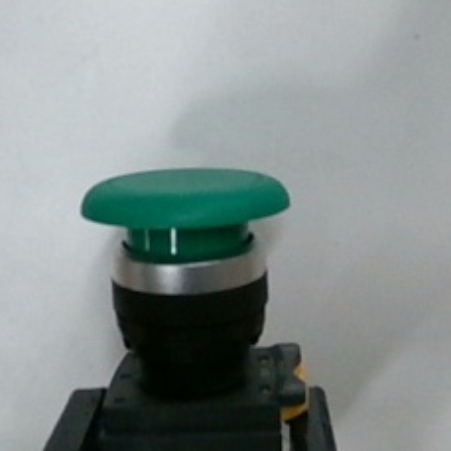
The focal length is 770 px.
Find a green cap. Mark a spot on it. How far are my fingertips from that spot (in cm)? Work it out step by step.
Where the fingertips would meet: pixel (196, 426), depth ≈ 16.4 cm
Green cap: pixel (188, 215), depth ≈ 13.5 cm
Ahead = object depth − fingertip depth = 13.5 − 16.4 = -2.9 cm
Right of the fingertips ≈ 0.0 cm
Down from the fingertips ≈ -4.8 cm
Distance = √(ahead² + right² + down²) = √((-2.9)² + 0.0² + (-4.8)²) = 5.6 cm
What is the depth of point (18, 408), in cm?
18.4
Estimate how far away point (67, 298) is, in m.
0.18
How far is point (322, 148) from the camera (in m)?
0.18
